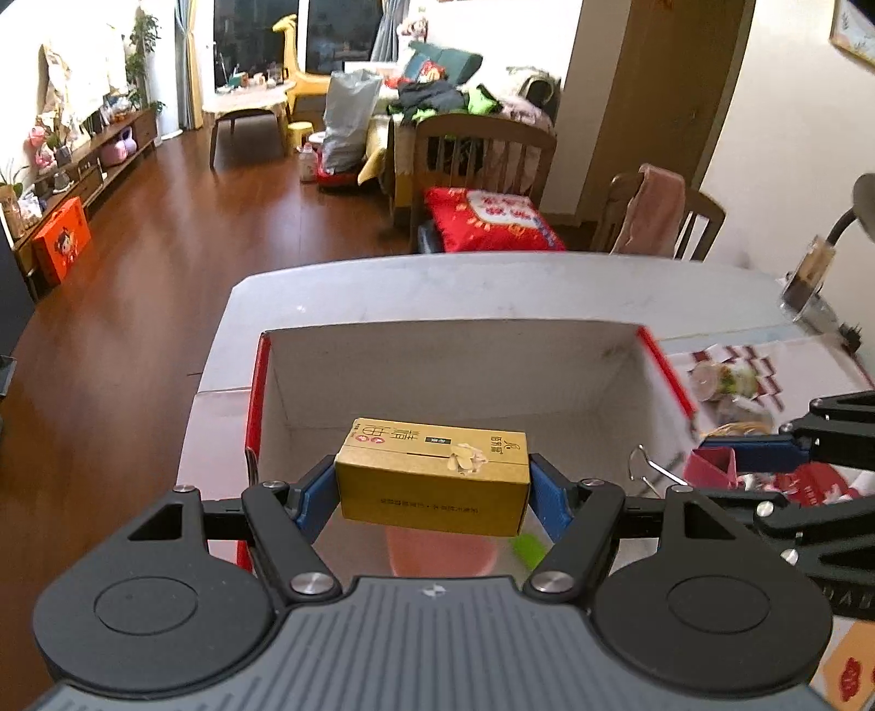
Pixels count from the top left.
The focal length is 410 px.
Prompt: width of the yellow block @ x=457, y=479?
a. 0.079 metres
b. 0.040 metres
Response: b

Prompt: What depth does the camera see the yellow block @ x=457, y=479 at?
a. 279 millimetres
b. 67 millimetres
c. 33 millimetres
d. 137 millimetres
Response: d

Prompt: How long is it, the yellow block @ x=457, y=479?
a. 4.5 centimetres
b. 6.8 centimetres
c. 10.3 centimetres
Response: b

